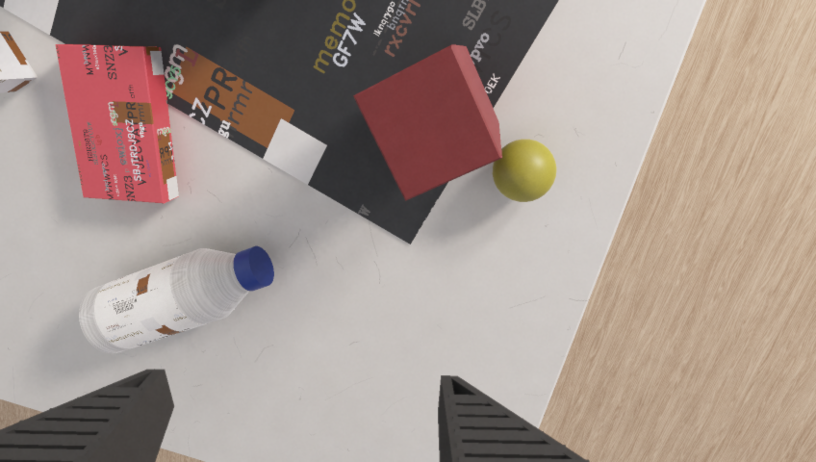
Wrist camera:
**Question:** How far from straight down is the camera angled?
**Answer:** around 21°

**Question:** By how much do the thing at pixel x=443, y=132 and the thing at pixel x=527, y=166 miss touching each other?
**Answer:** around 1.3 centimeters

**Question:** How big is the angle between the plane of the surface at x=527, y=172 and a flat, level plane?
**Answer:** around 9°

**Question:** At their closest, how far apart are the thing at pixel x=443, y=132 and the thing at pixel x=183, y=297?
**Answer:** around 14.2 centimeters

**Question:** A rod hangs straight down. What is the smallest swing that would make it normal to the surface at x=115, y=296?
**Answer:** around 44°

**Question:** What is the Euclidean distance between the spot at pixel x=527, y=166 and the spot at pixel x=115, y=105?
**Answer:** around 27.9 centimeters

